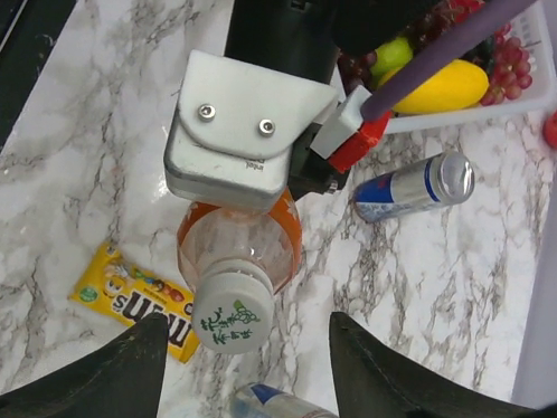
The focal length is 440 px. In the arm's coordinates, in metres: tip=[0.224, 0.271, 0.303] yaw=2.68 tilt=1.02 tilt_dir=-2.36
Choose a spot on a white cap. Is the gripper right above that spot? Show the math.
White cap: pixel (233, 311)
Spot straight below the gripper: (236, 322)
Error right in the image ~ -0.001 m
Error up in the image ~ 0.004 m
Image right, in the arm's axes = (cos(yaw), sin(yaw)) = (cos(2.68), sin(2.68)) = (-0.895, 0.445)
Image up, in the arm's axes = (-sin(yaw), cos(yaw)) = (-0.445, -0.895)
Move = error right * image right + error up * image up = -0.001 * (-0.895, 0.445) + 0.004 * (-0.445, -0.895) = (-0.001, -0.004) m
New position = tip + move = (0.224, 0.271) + (-0.001, -0.004) = (0.223, 0.267) m
Distance to move = sqrt((-0.001)**2 + (-0.004)**2) = 0.004 m
Lined up (within 0.02 m)? 0.004 < 0.02, so yes
